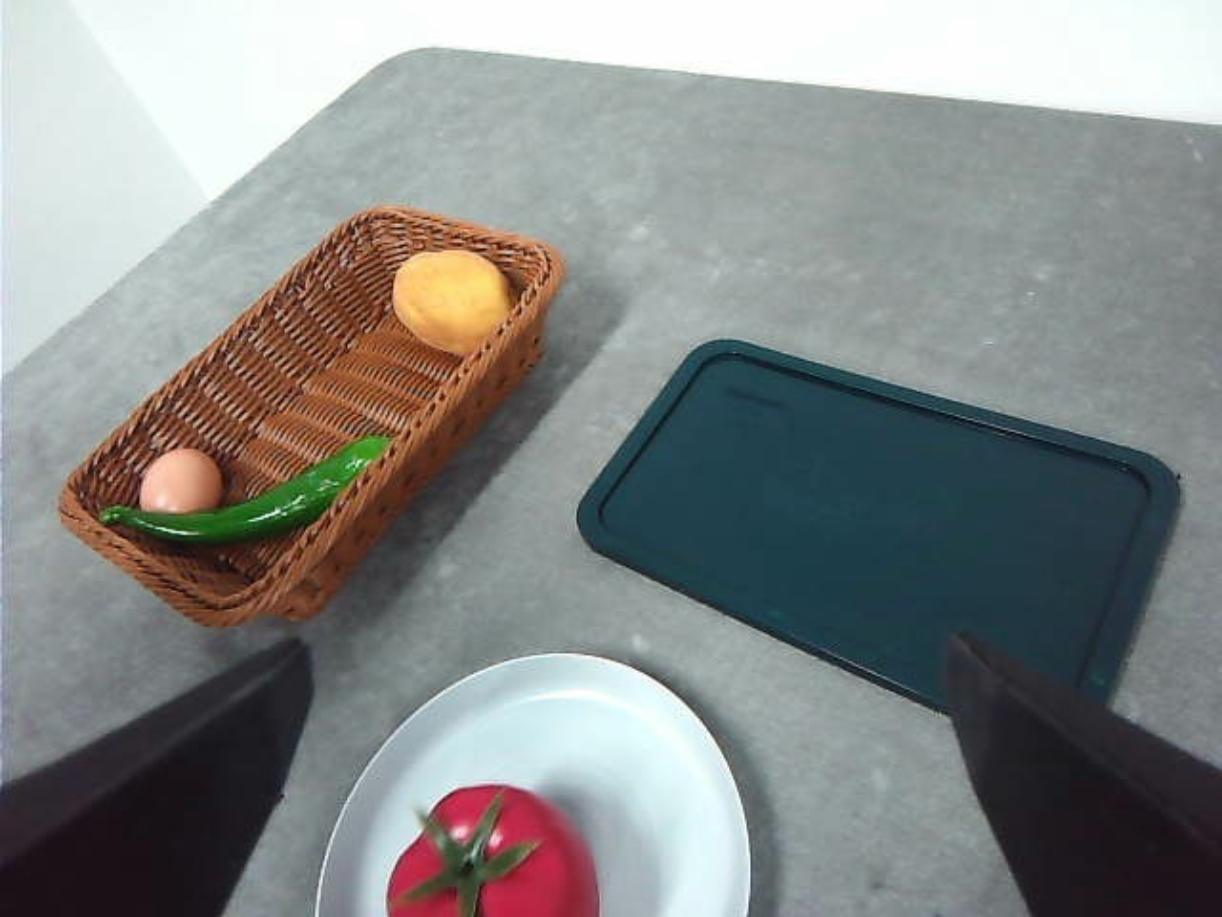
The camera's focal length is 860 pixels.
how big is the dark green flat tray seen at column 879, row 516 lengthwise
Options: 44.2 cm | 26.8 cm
26.8 cm
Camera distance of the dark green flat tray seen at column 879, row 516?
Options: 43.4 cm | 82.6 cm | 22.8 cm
43.4 cm
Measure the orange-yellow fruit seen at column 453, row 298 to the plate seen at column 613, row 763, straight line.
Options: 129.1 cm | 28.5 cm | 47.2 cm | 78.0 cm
28.5 cm
